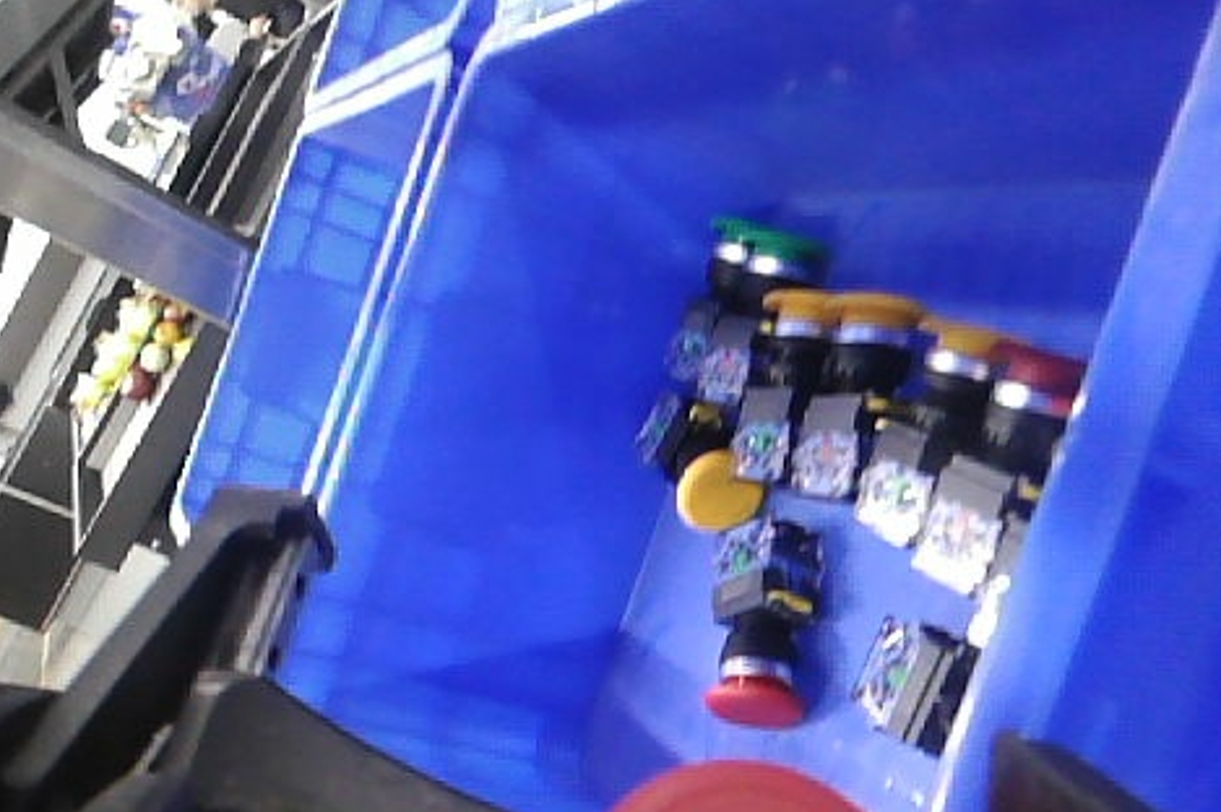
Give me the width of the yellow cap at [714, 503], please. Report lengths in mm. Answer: 31 mm
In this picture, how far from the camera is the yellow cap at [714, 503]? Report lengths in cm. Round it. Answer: 53 cm
